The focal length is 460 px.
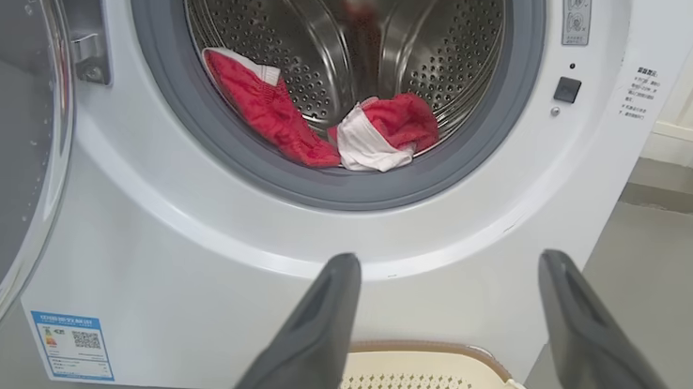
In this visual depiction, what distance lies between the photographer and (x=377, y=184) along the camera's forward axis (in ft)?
1.54

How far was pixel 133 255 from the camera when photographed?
19.39 inches

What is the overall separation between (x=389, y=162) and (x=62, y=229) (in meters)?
0.31

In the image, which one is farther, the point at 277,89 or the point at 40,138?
the point at 277,89

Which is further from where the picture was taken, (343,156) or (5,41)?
(343,156)

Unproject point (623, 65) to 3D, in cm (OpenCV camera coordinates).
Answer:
(23.6, -11.3, 35.4)

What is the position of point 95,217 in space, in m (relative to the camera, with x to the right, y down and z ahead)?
(-0.226, 0.022, 0.471)

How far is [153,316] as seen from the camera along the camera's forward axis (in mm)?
537

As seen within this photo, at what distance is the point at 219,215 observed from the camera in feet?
1.57

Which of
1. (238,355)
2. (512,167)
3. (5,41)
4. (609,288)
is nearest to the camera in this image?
(5,41)

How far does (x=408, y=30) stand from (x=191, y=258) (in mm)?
425

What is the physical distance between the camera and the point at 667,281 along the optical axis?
0.89 meters

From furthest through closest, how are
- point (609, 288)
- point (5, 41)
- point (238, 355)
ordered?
point (609, 288)
point (238, 355)
point (5, 41)

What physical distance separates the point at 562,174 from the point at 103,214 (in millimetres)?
433

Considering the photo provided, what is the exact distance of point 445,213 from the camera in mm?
469

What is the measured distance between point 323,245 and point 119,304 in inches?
8.67

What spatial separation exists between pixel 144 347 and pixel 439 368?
33.6 centimetres

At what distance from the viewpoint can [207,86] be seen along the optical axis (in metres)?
0.45

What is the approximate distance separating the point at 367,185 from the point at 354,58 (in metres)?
0.27

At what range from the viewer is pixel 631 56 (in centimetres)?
35.0

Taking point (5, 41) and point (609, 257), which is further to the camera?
point (609, 257)

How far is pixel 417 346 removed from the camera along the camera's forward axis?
53.5cm

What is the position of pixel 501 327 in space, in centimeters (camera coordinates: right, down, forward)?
(18.6, 16.3, 52.9)
